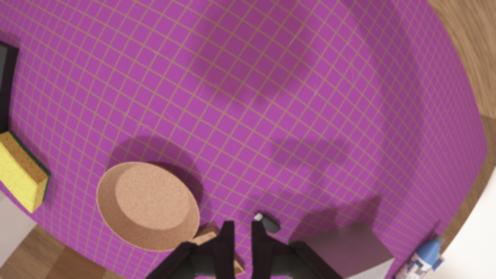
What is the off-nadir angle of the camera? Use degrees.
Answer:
19 degrees
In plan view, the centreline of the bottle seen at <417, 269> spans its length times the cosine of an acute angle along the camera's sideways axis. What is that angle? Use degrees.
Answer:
64 degrees
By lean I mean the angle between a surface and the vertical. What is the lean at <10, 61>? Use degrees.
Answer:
0 degrees
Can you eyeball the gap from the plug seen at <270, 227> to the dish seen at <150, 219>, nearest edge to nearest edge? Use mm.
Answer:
60 mm
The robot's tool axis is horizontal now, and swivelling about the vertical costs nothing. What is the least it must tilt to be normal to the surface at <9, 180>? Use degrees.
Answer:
90 degrees
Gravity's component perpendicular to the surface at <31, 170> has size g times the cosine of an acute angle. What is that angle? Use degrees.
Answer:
90 degrees
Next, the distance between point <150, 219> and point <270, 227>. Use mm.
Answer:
129 mm
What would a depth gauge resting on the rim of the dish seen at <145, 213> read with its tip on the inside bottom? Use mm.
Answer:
22 mm
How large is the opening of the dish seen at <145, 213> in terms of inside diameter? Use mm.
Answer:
101 mm
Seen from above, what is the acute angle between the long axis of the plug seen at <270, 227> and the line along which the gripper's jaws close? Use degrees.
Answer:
45 degrees
